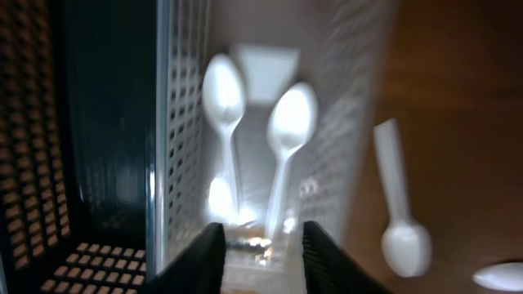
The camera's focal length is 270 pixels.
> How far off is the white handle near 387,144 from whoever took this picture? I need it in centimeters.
It's 25.5 centimeters away.
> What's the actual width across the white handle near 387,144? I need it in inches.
Roughly 0.9 inches.
